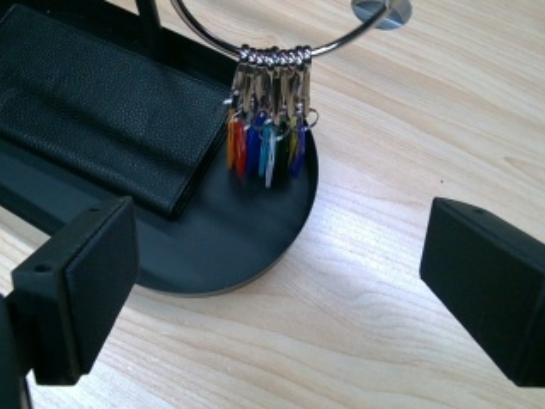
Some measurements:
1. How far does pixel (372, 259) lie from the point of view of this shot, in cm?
24.0 centimetres
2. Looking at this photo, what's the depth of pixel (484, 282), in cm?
8.0 centimetres
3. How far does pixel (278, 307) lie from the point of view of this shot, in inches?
8.9 inches
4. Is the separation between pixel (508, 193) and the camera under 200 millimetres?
no
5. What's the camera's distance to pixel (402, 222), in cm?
24.9 centimetres
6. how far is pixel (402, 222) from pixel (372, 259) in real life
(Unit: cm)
3.4 centimetres
